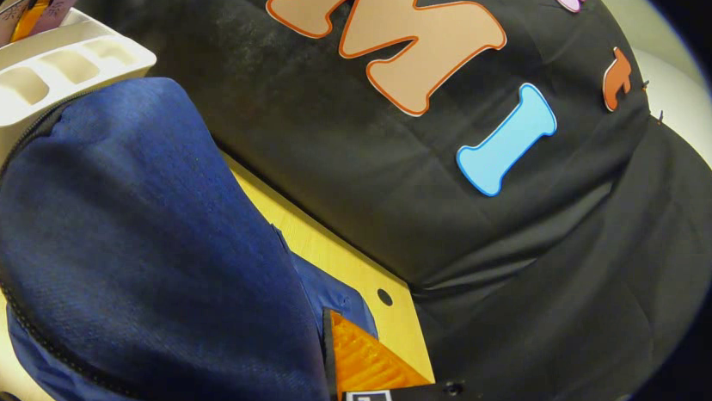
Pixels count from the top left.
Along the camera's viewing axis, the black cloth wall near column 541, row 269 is 69.8 centimeters out.
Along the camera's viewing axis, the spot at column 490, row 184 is 57.8 centimeters out.
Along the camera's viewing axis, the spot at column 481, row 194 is 58.9 centimeters out.
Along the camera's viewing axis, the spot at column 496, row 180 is 57.4 centimeters out.
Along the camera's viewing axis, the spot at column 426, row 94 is 45.0 centimeters out.
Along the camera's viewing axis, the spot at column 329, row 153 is 49.5 centimeters out.
